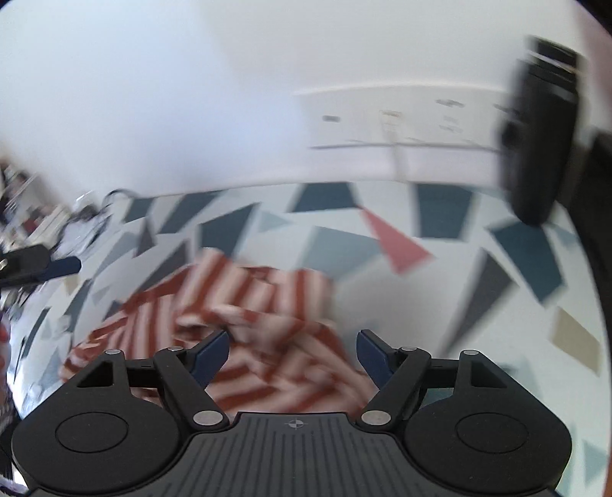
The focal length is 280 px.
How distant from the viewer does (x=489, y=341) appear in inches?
8.94

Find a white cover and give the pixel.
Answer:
(440,291)

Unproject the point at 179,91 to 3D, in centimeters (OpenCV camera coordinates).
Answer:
(-18.8, -29.1, 38.3)

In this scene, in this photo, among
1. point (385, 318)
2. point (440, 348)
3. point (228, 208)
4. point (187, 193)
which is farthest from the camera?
point (187, 193)

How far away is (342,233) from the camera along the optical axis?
37.0cm

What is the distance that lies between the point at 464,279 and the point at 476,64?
0.892 feet

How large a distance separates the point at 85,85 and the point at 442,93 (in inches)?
25.72

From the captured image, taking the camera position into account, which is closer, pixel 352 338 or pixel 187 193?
pixel 352 338

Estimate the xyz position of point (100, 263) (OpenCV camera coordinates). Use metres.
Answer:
(-0.401, -0.004, 0.498)

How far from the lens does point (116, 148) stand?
20.31 inches

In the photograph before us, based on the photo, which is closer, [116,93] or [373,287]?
[373,287]

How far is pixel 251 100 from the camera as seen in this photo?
375mm

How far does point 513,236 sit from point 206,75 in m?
0.495

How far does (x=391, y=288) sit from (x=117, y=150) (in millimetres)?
619

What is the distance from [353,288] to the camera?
0.312 meters

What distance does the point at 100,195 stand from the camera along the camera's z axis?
657 mm

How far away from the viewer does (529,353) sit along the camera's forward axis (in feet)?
0.662

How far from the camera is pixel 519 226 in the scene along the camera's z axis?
29.6 centimetres

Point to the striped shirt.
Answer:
[245, 306]
